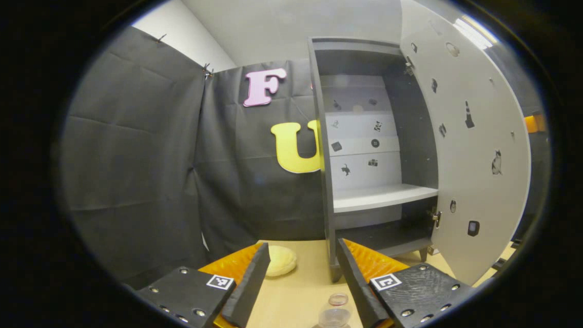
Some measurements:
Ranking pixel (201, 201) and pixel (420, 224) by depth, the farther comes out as pixel (201, 201).
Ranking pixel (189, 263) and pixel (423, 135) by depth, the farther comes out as pixel (189, 263).
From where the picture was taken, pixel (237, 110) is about 966 millimetres away.
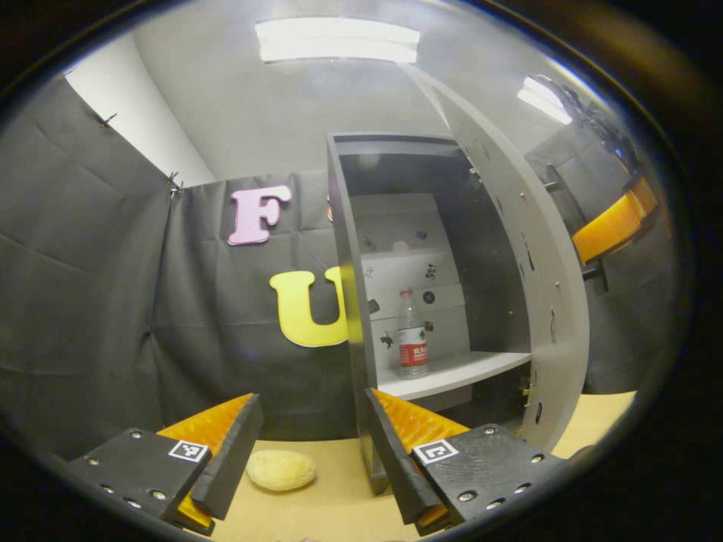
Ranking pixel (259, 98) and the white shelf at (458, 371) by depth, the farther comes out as pixel (259, 98).
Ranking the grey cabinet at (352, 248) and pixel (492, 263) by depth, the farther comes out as pixel (492, 263).
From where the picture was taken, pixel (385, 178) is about 718 millimetres away.
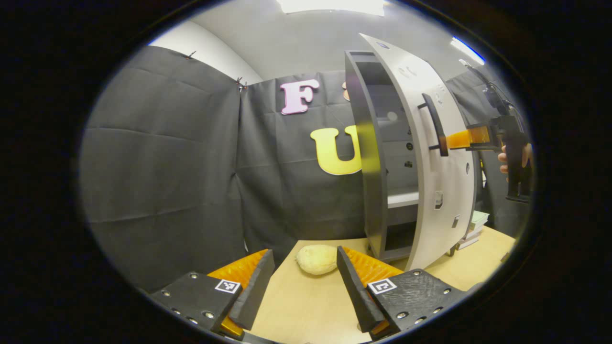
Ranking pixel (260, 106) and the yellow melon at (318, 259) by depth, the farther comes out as pixel (260, 106).
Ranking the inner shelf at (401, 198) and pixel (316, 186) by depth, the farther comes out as pixel (316, 186).
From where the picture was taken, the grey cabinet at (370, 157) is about 493 millimetres away.
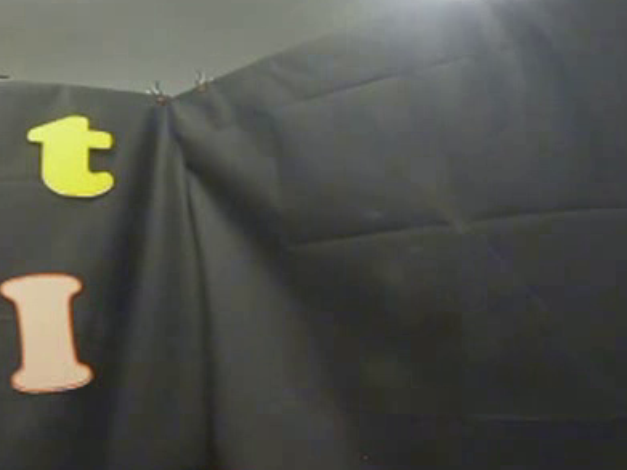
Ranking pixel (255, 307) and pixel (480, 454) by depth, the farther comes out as pixel (255, 307).
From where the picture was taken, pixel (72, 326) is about 905 millimetres away.
